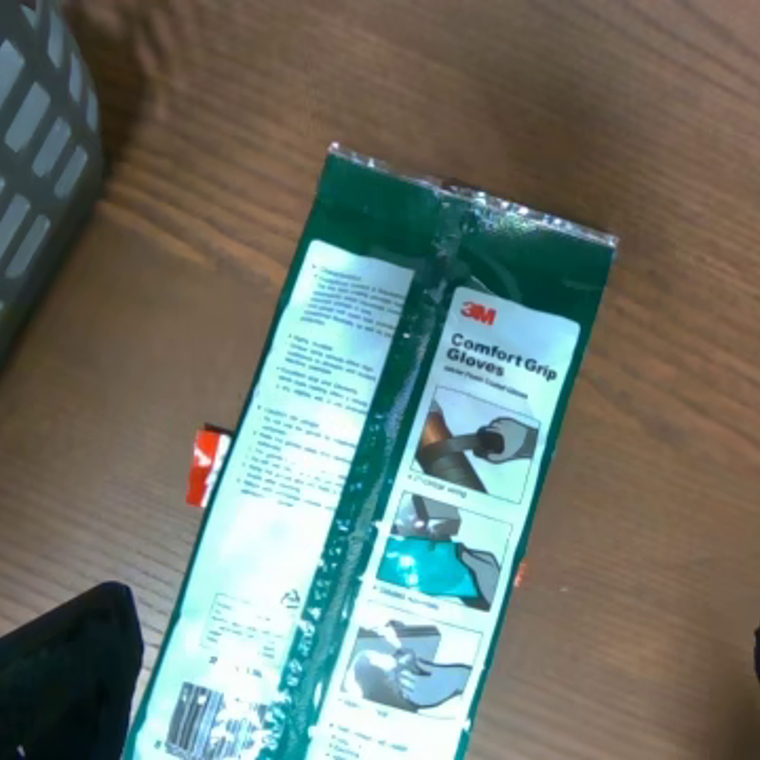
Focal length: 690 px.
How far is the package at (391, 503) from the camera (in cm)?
29.8
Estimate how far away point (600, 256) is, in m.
0.32
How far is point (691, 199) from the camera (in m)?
0.35
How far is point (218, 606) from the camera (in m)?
0.29
